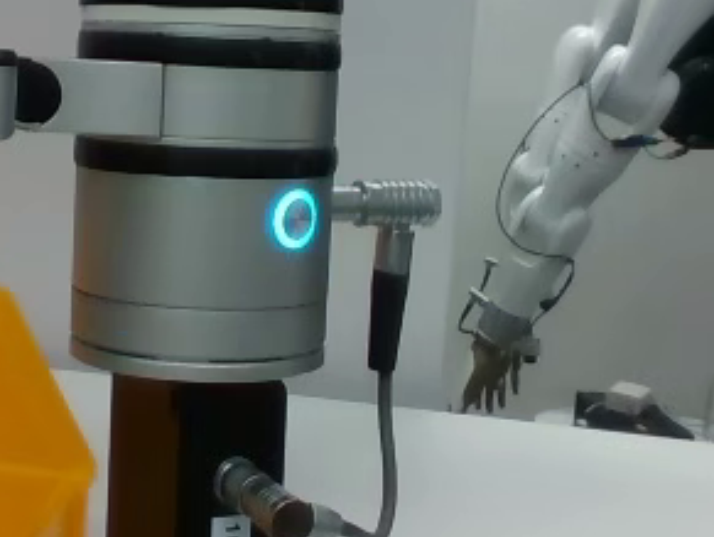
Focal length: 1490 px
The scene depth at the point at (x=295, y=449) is 0.712 m.
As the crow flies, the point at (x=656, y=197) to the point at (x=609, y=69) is 0.704 m.
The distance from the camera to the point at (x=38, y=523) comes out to 0.458 m.
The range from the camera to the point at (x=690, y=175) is 2.527 m.
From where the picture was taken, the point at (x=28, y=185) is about 0.801 m away.
